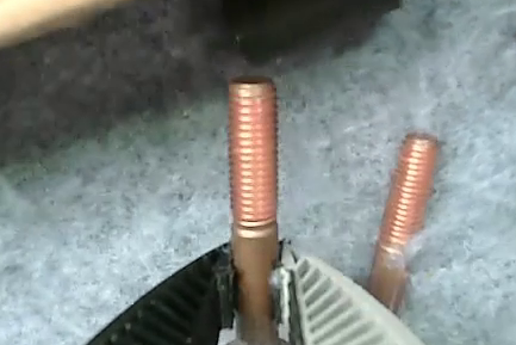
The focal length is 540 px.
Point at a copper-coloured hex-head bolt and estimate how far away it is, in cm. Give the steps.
Position in the image: (411, 189)
Endpoints: (383, 216), (422, 226)
Apparent size = sqrt((422 - 383)^2 + (226 - 216)^2) = 40 px
Physical size: about 1.0 cm
Depth = focal length * physical size / apparent size = 540 * 1.0 / 40 = 13.5 cm
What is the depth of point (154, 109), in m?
0.134
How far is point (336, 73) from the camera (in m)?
0.129
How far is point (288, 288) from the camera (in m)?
0.116
